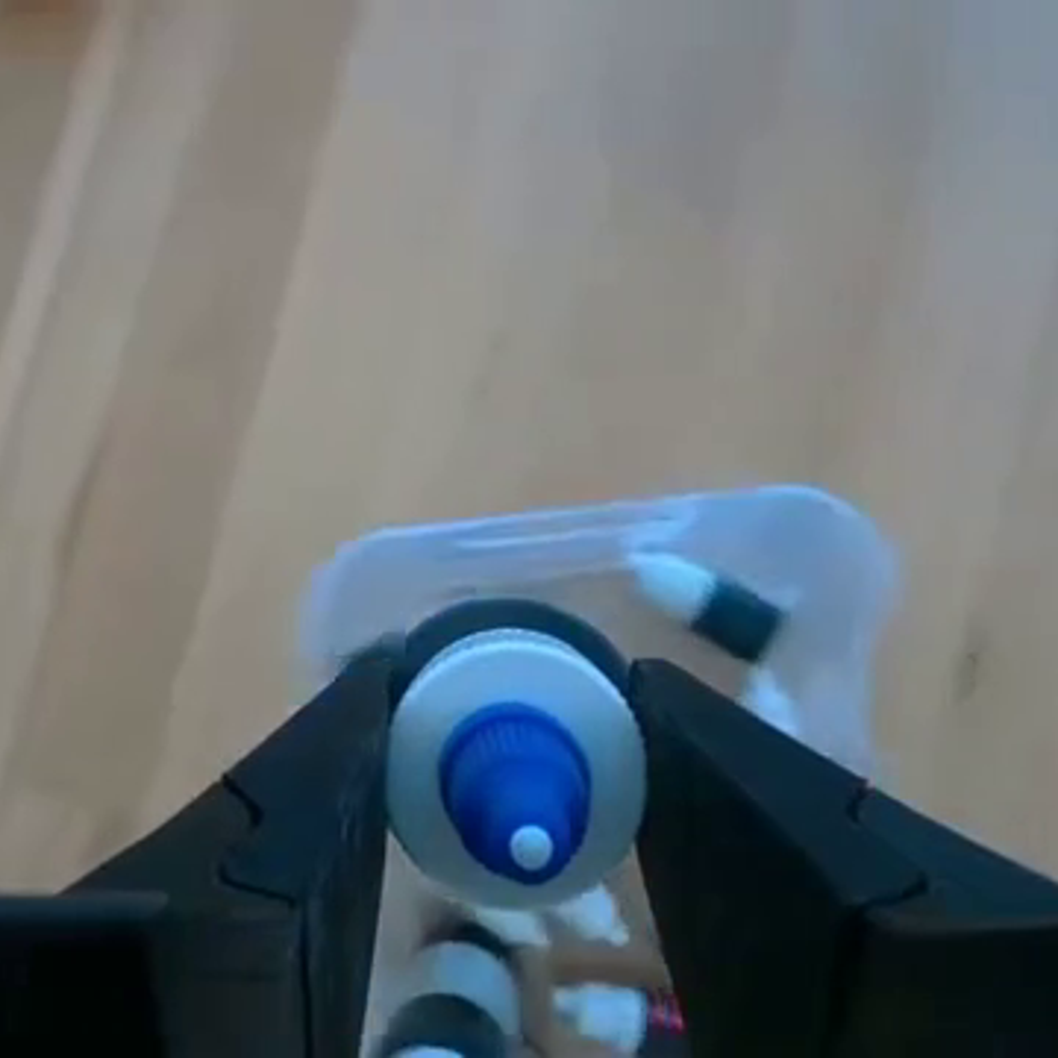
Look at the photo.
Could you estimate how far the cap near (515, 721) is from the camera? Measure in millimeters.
89 millimeters
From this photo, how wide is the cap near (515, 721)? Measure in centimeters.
1.5 centimeters
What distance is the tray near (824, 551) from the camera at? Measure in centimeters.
29.5 centimeters
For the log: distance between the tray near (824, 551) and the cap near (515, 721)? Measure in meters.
0.240 meters
